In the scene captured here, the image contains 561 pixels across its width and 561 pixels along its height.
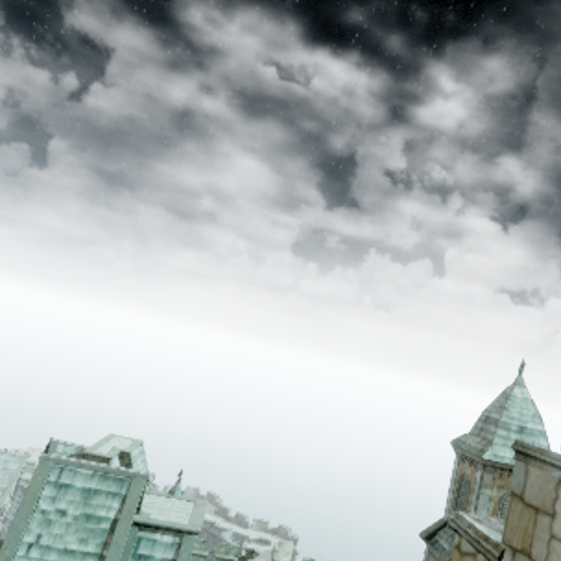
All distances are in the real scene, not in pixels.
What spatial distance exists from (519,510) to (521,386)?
36127mm

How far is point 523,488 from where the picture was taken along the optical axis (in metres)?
4.49

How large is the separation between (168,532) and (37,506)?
672cm

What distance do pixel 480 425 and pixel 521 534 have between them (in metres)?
36.7

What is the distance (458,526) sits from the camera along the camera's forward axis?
215 inches

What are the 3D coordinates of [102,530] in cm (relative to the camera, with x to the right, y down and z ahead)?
(-858, 1301, 3323)

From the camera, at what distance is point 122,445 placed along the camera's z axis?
59781mm

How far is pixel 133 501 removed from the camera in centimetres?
3391

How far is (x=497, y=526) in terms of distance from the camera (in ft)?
17.9

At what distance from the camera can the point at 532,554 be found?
4.11 meters

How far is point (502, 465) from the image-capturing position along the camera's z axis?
34.4 m

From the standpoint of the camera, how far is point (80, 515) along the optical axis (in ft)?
110

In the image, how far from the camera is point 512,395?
120 feet

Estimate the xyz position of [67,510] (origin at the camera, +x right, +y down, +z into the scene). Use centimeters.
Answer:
(-1036, 1195, 3351)

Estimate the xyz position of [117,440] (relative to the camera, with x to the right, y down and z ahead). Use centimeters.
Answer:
(-1469, 1564, 6158)
